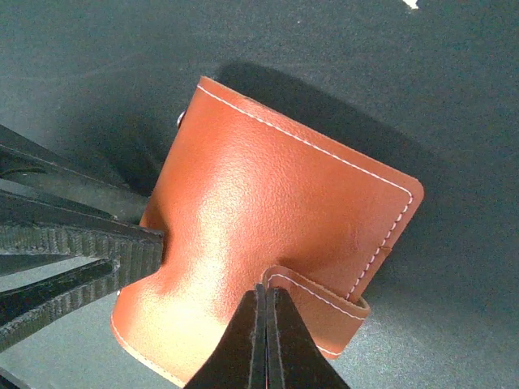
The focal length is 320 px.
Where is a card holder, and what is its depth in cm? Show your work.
Pixel: (268, 219)
Endpoints: (146, 209), (367, 314)
Span in pixels = √((367 - 146)² + (314 - 209)²) = 245 px
Physical span ≈ 8.3 cm
Depth = focal length · physical span / span in pixels = 320 · 8.3 / 245 = 10.8 cm
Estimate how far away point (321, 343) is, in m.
0.101
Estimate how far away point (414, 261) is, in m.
0.104
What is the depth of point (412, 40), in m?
0.094
